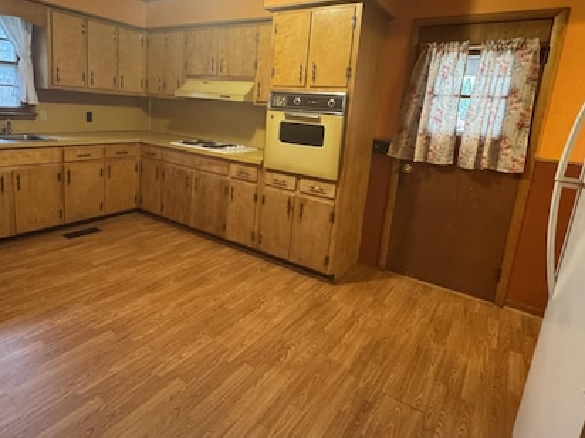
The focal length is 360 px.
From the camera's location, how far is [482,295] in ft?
10.7

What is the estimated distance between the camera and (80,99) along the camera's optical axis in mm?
4019

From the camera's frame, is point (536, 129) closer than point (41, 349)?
No

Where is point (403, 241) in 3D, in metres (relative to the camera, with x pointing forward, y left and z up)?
(3.50, -0.98, -0.17)

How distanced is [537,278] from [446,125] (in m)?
1.33

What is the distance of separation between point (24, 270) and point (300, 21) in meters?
3.03

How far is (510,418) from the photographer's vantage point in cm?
208

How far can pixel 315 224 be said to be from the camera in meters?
3.18

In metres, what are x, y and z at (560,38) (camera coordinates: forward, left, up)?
(2.62, -1.84, 1.28)

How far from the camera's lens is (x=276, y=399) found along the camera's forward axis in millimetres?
1972

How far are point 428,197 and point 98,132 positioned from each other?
389 centimetres

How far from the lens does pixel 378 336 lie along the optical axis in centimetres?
261

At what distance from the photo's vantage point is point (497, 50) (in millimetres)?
2771

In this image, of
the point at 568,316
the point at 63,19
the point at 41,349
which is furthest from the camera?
the point at 63,19

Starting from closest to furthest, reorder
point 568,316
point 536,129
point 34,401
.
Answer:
point 568,316
point 34,401
point 536,129

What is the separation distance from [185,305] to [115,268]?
0.83 meters

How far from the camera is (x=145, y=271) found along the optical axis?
3.02 m

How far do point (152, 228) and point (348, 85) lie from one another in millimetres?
2598

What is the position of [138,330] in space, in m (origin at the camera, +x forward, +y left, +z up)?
(2.29, 0.98, -0.69)

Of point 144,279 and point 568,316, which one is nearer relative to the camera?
point 568,316

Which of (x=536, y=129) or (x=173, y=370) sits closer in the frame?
(x=173, y=370)

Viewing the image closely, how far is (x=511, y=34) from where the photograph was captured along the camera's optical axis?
2.77 metres

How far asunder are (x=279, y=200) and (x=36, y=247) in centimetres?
231
